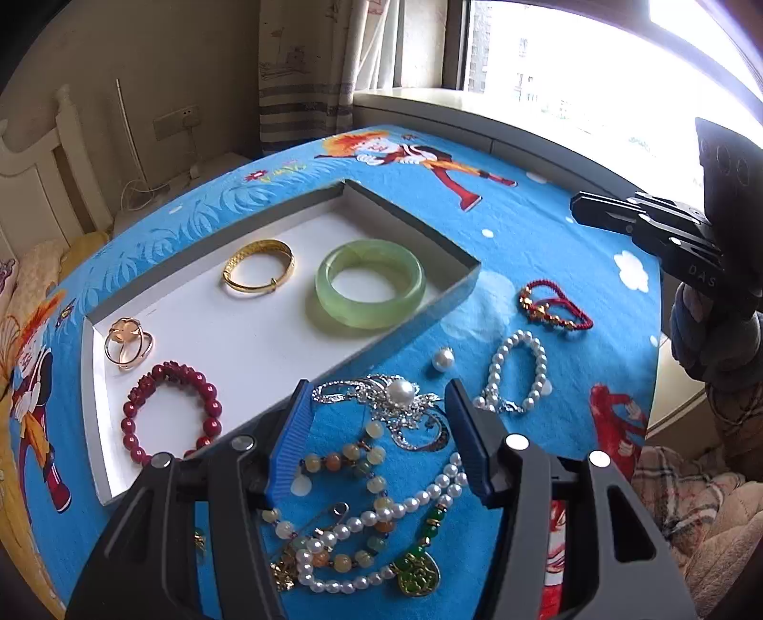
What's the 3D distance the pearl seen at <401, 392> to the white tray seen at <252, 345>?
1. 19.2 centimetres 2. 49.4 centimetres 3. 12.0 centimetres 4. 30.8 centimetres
3

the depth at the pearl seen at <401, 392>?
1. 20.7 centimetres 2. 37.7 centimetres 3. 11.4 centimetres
3

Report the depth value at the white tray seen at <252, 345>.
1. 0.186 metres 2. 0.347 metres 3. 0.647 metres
1

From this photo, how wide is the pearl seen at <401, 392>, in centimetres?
1.2 centimetres

